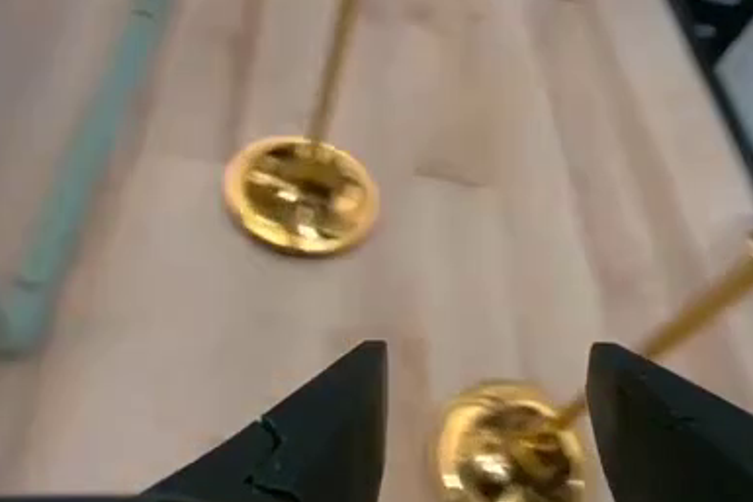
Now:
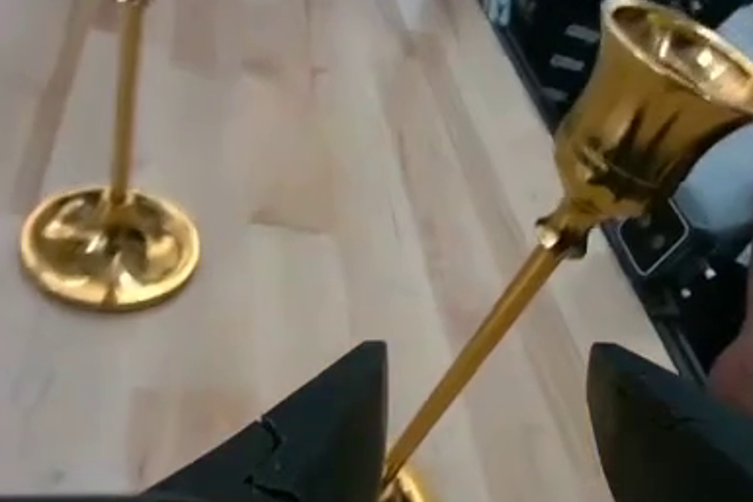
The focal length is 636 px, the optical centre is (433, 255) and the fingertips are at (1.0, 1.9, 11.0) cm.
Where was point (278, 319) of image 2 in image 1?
[447, 272]
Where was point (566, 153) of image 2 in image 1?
out of view
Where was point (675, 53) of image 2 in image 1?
out of view
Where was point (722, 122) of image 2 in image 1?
out of view
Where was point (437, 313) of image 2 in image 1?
[590, 274]
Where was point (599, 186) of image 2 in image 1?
out of view
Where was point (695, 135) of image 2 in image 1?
out of view
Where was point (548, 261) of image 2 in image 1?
out of view
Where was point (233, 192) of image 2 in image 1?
[401, 144]
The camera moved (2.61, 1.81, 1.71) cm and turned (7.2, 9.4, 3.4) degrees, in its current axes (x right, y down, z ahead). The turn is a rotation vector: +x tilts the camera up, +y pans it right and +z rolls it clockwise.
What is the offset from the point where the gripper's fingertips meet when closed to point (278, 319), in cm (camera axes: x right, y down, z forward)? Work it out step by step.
Same point in image 1: (447, 272)
Lens distortion: small
With the camera's turn undone = (447, 272) rotated by (-7.2, -9.4, -3.4) degrees = (345, 356)
Parallax in x = 345 - 278 = 67 px
Pixels from centre = 345 - 433 = -88 px
Depth = (focal length * move right - pixels from centre * move ahead) / parallax = (636 * 2.61 - (-88) * 1.71) / 67 = (1659.96 - (-150.48)) / 67 = 1810.44 / 67 = 27.0 cm
Right of the camera = (x - centre x) * depth / focal length = (278 - 433) * 27.0 / 636 = -6.6 cm
Down from the camera = (y - centre y) * depth / focal length = (319 - 255) * 27.0 / 636 = 2.7 cm
Offset = (right, down, depth) - fingertips = (-6.6, 2.7, 27.0) - (1.0, 1.9, 11.0) = (-7.6, 0.8, 16.0) cm
Between the fingers? no
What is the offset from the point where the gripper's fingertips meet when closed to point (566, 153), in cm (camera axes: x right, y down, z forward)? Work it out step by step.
Same point in image 1: out of view, so can't triangulate
Estimated depth: about 11.8 cm
Right of the camera = (x - centre x) * depth / focal length = (566 - 433) * 11.8 / 636 = 2.5 cm
Down from the camera = (y - centre y) * depth / focal length = (153 - 255) * 11.8 / 636 = -1.9 cm
Offset = (right, down, depth) - fingertips = (2.5, -1.9, 11.8) - (1.0, 1.9, 11.0) = (1.5, -3.8, 0.8) cm
Between the fingers? no
